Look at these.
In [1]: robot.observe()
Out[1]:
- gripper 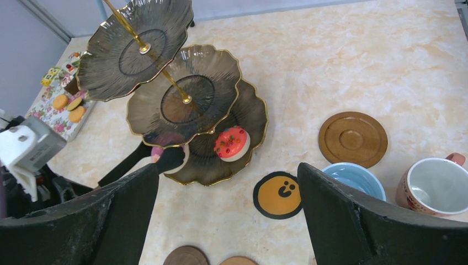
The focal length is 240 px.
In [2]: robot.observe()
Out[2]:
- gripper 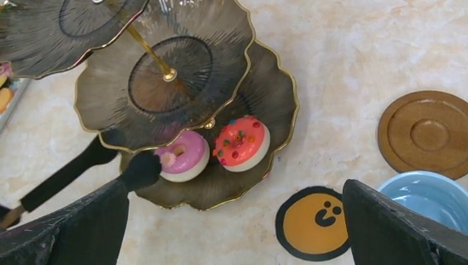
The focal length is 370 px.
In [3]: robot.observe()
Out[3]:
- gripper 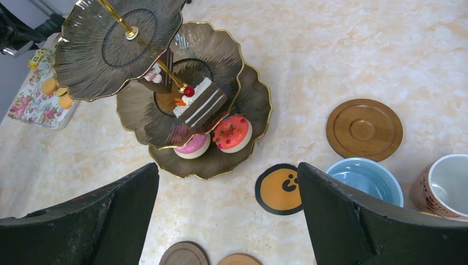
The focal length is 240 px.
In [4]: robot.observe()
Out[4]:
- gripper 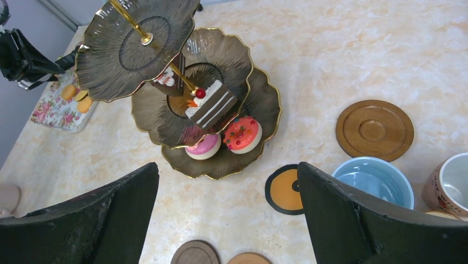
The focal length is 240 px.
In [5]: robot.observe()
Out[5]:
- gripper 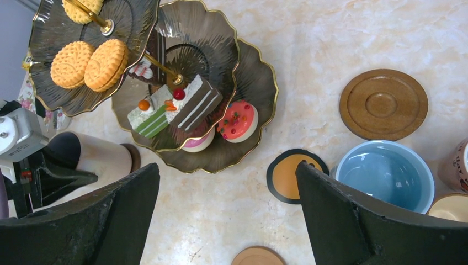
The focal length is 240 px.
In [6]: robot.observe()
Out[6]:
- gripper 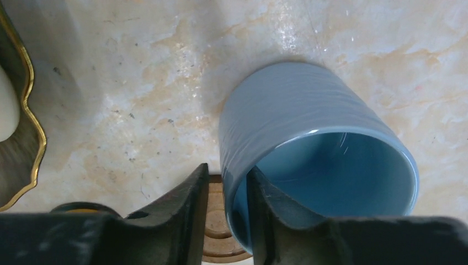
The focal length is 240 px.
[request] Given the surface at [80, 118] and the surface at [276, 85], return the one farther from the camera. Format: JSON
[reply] {"estimate": "surface at [80, 118]"}
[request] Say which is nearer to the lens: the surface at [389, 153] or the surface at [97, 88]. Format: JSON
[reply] {"estimate": "surface at [389, 153]"}
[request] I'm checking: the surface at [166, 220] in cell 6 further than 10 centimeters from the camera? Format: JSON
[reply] {"estimate": false}
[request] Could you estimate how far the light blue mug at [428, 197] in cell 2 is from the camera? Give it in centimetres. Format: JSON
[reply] {"estimate_cm": 34.6}
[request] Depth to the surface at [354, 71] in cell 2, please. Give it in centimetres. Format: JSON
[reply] {"estimate_cm": 47.0}
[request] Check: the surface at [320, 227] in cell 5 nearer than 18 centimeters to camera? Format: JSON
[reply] {"estimate": true}
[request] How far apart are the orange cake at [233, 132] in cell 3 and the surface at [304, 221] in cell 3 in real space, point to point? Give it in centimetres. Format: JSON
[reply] {"estimate_cm": 17.5}
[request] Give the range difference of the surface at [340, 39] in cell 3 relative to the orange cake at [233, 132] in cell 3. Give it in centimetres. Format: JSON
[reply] {"estimate_cm": 6.9}
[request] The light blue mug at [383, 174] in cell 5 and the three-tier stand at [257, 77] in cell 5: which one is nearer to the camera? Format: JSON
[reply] {"estimate": "light blue mug"}
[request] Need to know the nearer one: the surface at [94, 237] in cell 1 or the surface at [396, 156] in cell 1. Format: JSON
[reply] {"estimate": "surface at [94, 237] in cell 1"}
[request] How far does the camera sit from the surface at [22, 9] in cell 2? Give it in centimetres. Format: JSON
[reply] {"estimate_cm": 31.4}
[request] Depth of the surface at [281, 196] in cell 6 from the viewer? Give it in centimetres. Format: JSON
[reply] {"estimate_cm": 9.3}
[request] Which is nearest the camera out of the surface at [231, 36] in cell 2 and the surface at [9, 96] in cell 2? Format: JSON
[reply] {"estimate": "surface at [231, 36] in cell 2"}
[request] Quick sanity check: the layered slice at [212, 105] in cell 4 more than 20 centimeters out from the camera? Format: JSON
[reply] {"estimate": true}
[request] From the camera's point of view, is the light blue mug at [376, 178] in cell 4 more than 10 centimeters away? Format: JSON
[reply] {"estimate": true}
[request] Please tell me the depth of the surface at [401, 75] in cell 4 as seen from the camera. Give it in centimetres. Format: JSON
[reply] {"estimate_cm": 40.9}
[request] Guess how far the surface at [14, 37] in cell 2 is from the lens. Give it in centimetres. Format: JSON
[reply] {"estimate_cm": 30.1}
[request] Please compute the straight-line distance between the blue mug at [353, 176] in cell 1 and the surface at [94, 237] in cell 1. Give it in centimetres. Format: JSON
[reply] {"estimate_cm": 34.7}
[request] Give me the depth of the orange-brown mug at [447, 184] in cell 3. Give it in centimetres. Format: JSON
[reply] {"estimate_cm": 30.1}
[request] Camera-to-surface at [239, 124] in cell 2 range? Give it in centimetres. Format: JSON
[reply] {"estimate_cm": 43.9}
